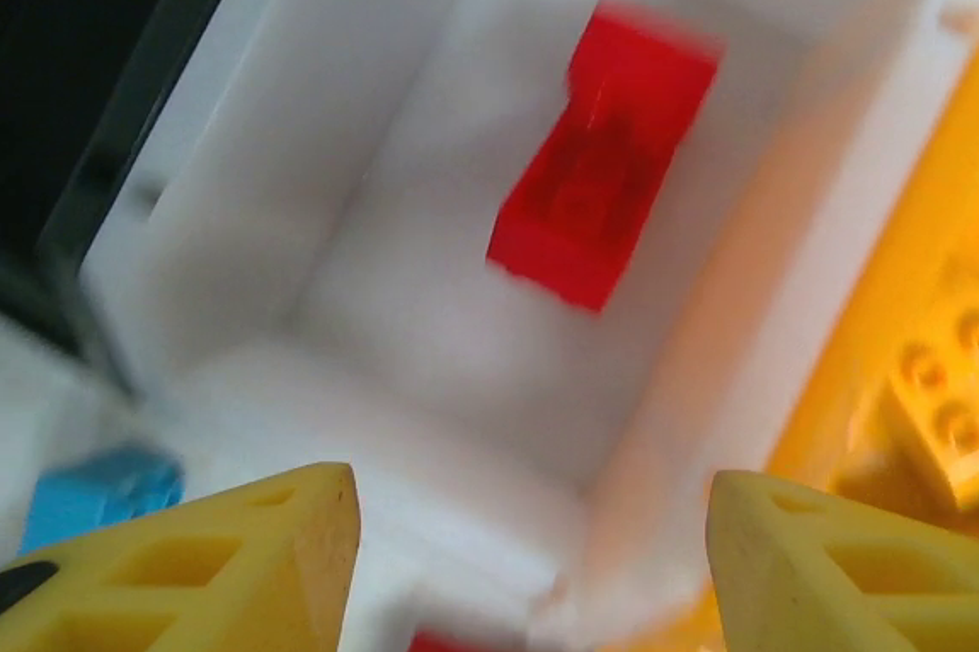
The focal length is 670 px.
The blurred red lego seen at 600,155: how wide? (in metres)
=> Around 0.031 metres
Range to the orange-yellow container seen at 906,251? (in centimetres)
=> Around 10.8 centimetres
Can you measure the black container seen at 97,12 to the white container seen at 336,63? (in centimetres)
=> Around 10.7 centimetres
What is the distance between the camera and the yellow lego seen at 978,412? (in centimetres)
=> Around 15.7 centimetres
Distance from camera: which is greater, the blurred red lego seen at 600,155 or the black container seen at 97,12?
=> The black container
